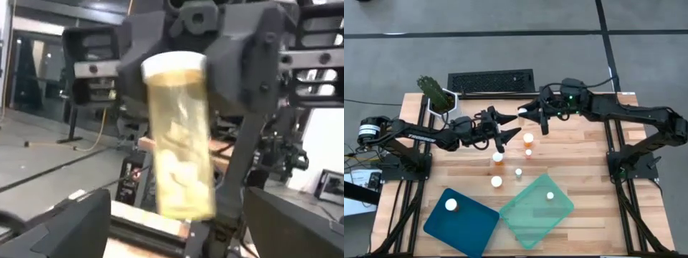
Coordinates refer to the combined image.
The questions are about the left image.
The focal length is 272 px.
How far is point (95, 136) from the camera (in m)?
5.054
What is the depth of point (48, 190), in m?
2.810
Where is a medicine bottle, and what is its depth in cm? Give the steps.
Pixel: (179, 134)
Endpoints: (173, 51), (184, 219)
Apparent size = √((184 − 173)² + (219 − 51)²) = 168 px
Physical size ≈ 6.7 cm
Depth = focal length × physical size ÷ apparent size = 272 × 6.7 ÷ 168 = 10.8 cm
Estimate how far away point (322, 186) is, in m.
4.813
